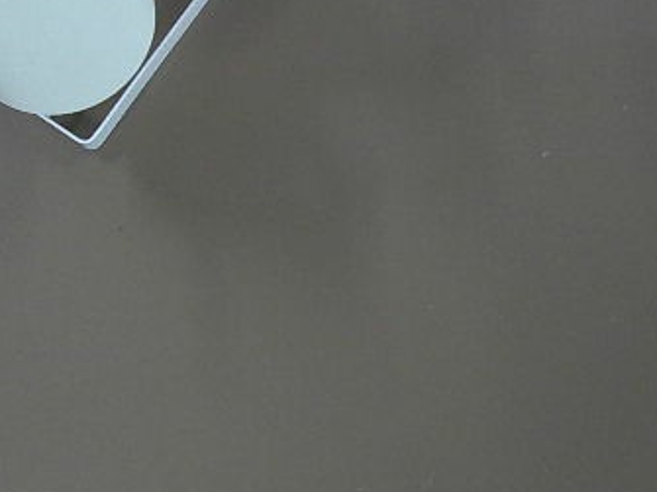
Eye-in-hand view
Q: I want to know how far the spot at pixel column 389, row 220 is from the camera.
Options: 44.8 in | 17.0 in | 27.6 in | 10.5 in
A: 17.0 in
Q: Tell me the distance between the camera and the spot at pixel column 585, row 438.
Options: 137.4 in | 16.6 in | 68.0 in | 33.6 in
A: 16.6 in
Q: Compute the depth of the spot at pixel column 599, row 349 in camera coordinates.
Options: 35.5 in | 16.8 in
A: 16.8 in
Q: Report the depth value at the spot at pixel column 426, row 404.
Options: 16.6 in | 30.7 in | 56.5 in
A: 16.6 in
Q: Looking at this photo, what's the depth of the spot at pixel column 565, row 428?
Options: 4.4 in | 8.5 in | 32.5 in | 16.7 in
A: 16.7 in
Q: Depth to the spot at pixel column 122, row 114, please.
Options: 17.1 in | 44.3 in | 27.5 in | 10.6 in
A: 17.1 in
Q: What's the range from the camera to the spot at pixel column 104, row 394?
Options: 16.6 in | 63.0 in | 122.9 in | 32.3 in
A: 16.6 in
